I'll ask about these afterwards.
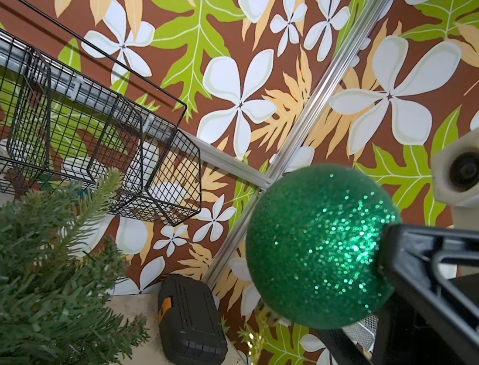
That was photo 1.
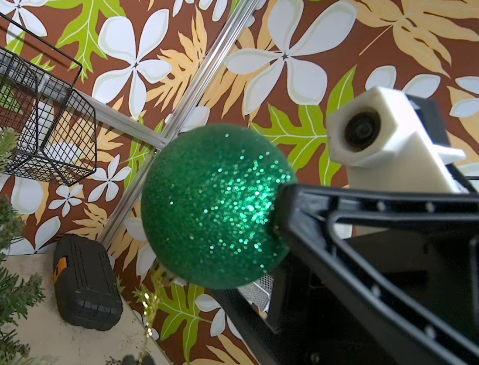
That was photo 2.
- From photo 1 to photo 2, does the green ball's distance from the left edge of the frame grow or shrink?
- shrink
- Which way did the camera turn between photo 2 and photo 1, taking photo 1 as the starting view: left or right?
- right
